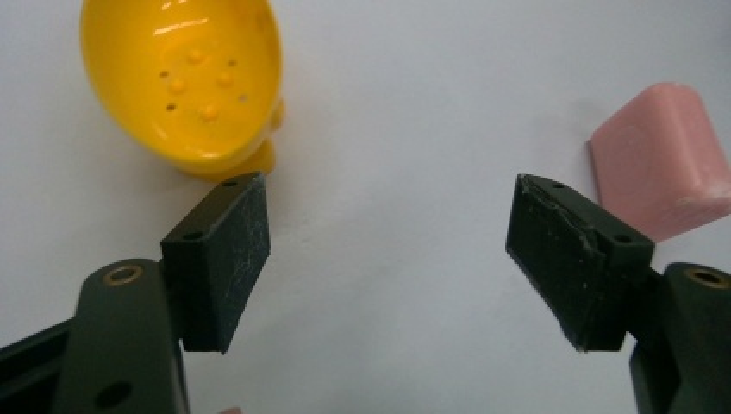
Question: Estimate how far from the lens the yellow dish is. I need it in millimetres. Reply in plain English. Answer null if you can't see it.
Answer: Seen from the camera, the yellow dish lies at a depth of 176 millimeters.

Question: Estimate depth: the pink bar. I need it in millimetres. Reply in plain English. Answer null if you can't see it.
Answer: Along the camera's viewing axis, the pink bar is 181 millimeters out.

